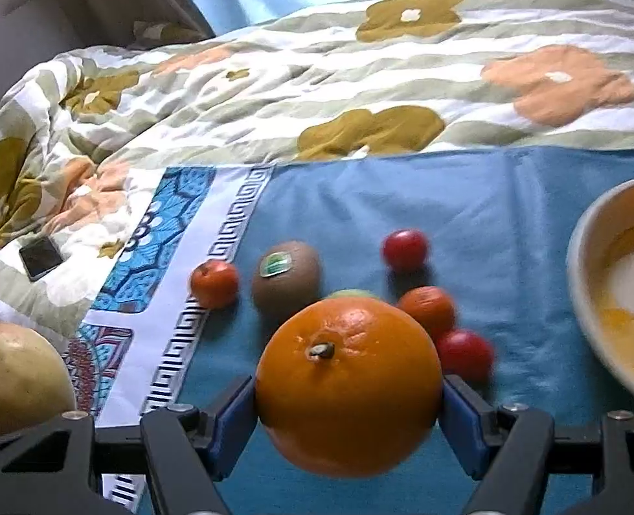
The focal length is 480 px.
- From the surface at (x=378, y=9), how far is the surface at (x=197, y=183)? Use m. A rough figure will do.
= 0.92
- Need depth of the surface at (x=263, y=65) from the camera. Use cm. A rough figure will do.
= 110
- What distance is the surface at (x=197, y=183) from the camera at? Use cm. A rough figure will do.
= 49
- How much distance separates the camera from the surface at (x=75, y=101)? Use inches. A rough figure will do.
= 45
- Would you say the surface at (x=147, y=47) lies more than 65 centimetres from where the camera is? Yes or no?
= yes
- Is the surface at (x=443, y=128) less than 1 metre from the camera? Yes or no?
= yes
